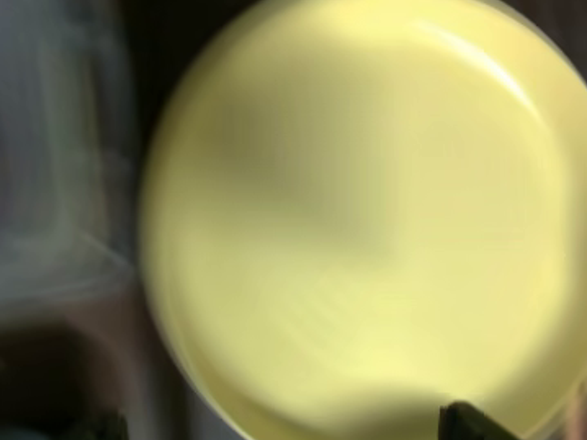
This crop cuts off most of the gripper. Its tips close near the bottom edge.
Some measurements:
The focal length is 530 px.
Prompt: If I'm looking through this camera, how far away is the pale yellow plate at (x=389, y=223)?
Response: 8.4 inches

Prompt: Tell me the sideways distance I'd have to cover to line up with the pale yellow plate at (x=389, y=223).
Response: 1.8 inches to the right

